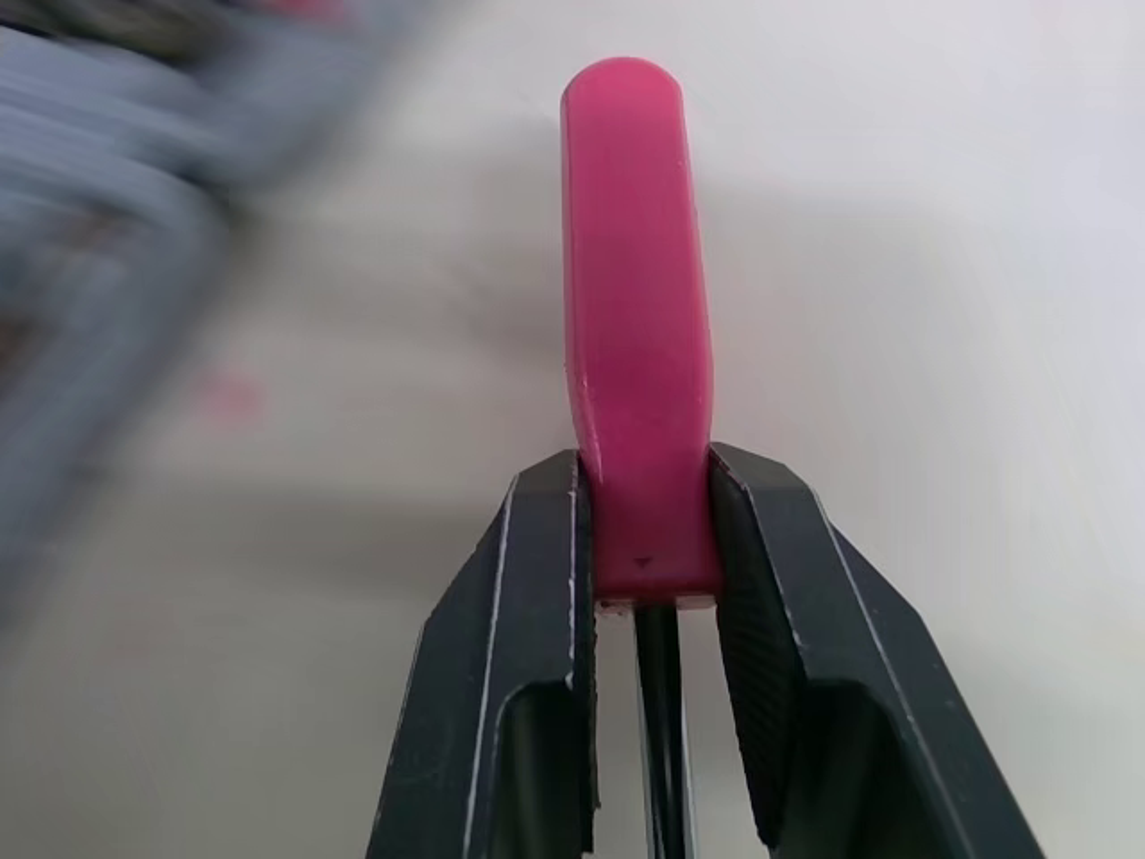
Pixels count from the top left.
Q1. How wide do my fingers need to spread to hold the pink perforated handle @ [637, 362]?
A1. roughly 1.9 cm

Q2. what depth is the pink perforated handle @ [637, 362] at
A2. The camera is 9.1 cm from the pink perforated handle @ [637, 362].

